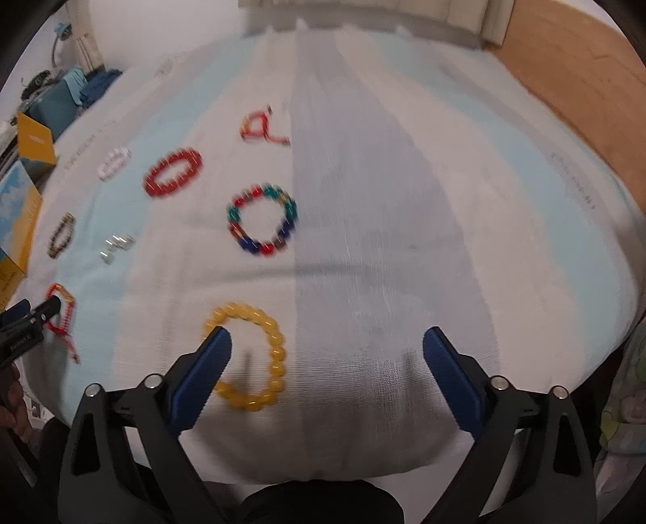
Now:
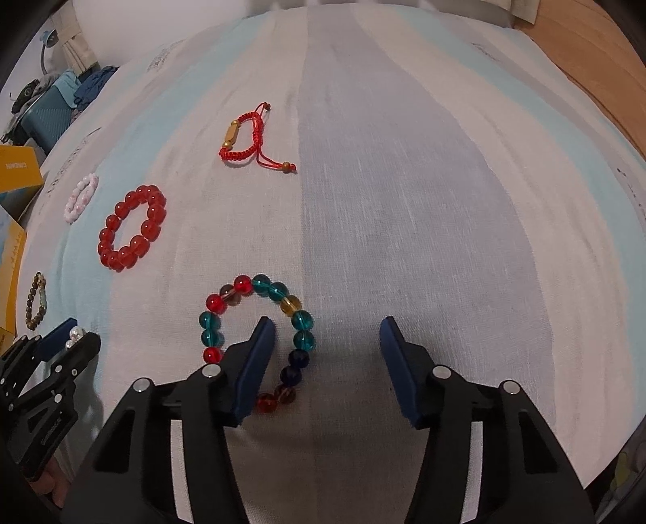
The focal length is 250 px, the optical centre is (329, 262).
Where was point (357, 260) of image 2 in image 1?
[324, 183]
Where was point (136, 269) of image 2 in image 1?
[179, 194]
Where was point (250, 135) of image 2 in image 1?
[259, 125]
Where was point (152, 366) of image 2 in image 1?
[187, 243]
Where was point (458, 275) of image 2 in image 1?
[384, 193]
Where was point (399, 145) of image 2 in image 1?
[354, 133]
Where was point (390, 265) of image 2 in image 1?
[343, 186]
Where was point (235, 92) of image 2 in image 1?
[242, 99]
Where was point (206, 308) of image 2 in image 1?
[233, 207]
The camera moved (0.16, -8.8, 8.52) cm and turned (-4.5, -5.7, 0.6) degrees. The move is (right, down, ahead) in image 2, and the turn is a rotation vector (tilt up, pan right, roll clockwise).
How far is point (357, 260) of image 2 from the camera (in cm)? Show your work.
Match in image 1: (324, 183)
Lens distortion: small
Without the rotation = (324, 183) rotated by (4.5, 5.7, -0.6) degrees = (348, 160)
Parallax in y = 160 - 260 = -100 px
Pixels from centre = 160 - 262 = -102 px
Depth = (focal length × move down - pixels from centre × move ahead) / parallax = (250 × (-8.8) - (-102) × 8.52) / (-100) = (-2200 - (-869.04)) / (-100) = -1330.96 / (-100) = 13.3 cm
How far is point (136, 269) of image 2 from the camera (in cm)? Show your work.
Match in image 1: (179, 194)
Lens distortion: too large to triangulate
Depth ≈ 13.2 cm
